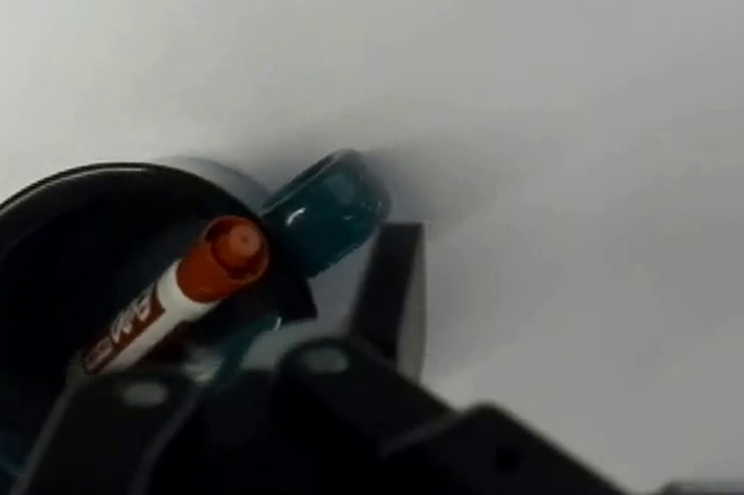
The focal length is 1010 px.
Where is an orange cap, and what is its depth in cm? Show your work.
Pixel: (221, 264)
Edge pixels: (198, 242), (251, 283)
Span in the image = √((251 − 198)² + (283 − 242)²) = 67 px
Actual span ≈ 1.7 cm
Distance from the camera = focal length × actual span / span in the image = 1010 × 1.7 / 67 = 25.6 cm
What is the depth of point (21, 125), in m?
0.361
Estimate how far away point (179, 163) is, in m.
0.361
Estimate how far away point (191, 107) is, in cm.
37.1
